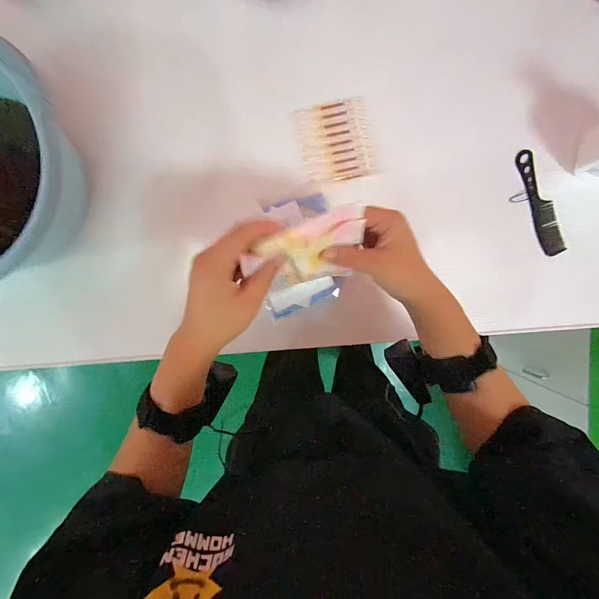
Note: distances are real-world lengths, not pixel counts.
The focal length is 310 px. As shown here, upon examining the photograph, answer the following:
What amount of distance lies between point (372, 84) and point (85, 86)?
394 mm

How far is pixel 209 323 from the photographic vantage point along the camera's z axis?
254 millimetres

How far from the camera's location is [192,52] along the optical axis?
16.28 inches

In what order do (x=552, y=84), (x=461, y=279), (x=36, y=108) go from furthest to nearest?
(x=461, y=279)
(x=552, y=84)
(x=36, y=108)

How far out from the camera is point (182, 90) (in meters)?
0.416

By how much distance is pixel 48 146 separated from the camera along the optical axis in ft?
1.039

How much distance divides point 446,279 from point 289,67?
0.433 m

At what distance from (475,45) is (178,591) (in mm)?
689

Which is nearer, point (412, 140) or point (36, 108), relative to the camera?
point (36, 108)

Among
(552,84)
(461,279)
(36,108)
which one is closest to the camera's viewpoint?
(36,108)

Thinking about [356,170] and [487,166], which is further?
[487,166]

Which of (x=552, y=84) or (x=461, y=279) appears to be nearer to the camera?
(x=552, y=84)

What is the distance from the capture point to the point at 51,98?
14.89 inches

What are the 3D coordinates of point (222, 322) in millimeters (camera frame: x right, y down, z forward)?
(-65, 19, 259)

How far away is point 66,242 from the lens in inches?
16.31

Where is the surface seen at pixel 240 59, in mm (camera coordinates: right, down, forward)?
(-83, -336, 432)

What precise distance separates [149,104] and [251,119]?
0.439ft

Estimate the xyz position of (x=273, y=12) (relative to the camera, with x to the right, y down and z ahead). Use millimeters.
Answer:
(-36, -396, 428)

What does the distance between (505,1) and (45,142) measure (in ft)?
1.971

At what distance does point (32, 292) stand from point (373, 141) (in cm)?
57.8

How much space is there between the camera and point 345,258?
10.97 inches

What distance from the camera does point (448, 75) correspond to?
457mm

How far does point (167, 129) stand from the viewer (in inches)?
16.21
